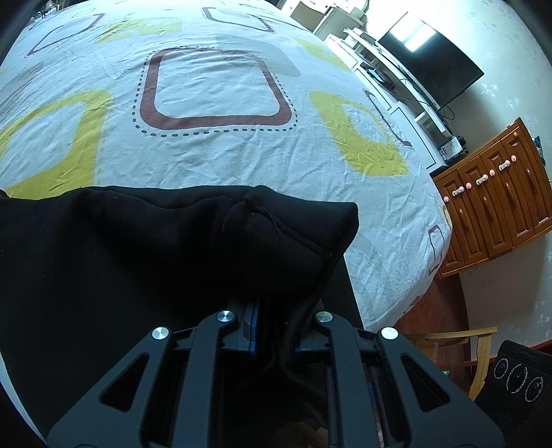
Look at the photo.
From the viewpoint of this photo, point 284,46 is 17 in away.
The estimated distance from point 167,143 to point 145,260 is 5 in.
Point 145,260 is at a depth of 5 in.
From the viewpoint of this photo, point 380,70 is 53 in away.
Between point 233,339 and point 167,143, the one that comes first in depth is point 233,339.
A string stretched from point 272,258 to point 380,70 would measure 81 in.
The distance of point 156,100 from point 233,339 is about 11 in.
